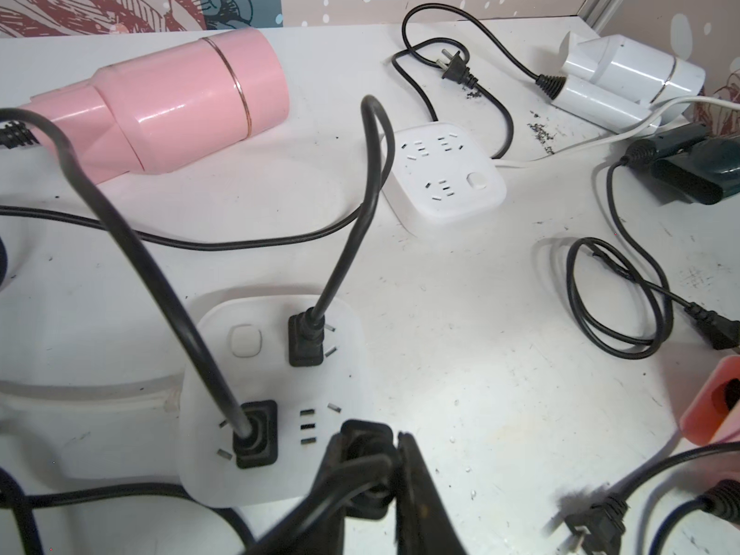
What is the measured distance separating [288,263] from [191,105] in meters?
0.117

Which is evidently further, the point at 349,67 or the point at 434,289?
the point at 349,67

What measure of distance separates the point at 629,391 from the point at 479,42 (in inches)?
17.00

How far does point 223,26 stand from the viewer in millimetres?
353

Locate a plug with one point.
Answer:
(368, 499)

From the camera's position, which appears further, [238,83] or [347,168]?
[347,168]

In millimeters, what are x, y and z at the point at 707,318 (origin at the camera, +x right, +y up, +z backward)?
(297, -34, -273)

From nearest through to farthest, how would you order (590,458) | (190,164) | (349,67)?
(590,458)
(190,164)
(349,67)

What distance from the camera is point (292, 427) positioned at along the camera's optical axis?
161 mm

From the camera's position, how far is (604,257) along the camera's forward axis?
289mm

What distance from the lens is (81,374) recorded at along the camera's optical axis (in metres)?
0.177

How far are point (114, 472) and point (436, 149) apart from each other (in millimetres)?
295

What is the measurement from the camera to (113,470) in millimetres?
163

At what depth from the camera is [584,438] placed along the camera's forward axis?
220 millimetres

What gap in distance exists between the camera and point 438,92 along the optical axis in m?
0.359

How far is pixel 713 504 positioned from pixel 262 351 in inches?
11.55

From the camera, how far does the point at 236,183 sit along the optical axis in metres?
0.251

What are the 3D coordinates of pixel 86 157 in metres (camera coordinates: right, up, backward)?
(-0.176, 0.070, -0.193)
